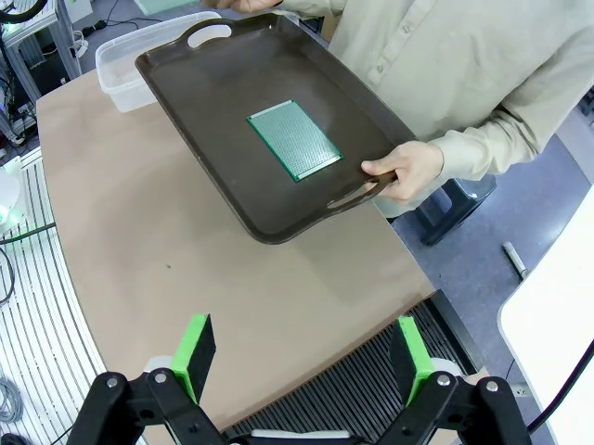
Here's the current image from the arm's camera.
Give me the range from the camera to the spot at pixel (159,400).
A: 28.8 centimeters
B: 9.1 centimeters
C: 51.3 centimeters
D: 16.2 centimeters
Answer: B
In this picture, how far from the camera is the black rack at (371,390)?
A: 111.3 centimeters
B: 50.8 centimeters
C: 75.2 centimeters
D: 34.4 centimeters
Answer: B
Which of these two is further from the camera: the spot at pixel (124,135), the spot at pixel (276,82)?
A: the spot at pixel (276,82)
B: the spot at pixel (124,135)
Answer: B
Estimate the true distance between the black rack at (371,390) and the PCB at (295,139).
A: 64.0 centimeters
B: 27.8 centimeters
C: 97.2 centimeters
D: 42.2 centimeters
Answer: D
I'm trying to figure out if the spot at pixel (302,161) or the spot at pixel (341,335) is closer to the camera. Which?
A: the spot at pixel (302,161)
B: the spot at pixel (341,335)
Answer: A
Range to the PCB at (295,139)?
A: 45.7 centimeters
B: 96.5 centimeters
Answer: A
